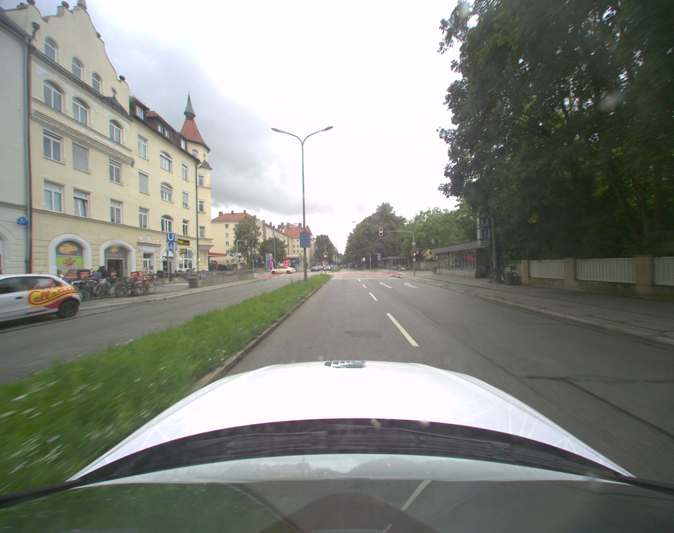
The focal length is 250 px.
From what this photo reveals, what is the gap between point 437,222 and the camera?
4859 cm

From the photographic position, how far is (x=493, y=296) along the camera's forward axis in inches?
449

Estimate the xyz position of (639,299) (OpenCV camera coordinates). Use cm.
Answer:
(1021, 115, 865)

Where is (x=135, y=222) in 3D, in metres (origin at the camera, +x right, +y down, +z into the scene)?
(-19.48, -4.00, 23.82)

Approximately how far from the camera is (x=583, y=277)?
11096 millimetres

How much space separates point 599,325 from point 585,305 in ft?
7.79

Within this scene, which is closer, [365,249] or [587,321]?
[587,321]

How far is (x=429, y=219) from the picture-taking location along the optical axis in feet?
163

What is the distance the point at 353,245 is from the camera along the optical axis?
7181 cm

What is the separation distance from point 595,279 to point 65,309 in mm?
20319

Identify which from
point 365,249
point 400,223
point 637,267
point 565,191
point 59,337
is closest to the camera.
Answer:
point 59,337

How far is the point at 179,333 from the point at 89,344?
2716mm

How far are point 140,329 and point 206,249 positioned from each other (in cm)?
3119

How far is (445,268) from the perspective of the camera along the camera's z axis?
27.5 metres

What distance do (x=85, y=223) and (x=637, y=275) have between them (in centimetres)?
3188

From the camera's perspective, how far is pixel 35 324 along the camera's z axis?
804 cm

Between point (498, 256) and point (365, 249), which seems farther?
point (365, 249)

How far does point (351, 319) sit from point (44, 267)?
21962 millimetres

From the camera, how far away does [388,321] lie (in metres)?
6.82

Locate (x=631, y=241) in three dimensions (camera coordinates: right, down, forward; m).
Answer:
(11.22, -0.88, 9.75)

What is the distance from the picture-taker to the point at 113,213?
2324 cm

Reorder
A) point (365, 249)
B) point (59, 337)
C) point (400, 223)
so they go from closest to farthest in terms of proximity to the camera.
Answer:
point (59, 337) → point (365, 249) → point (400, 223)

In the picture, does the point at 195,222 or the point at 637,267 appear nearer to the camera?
the point at 637,267
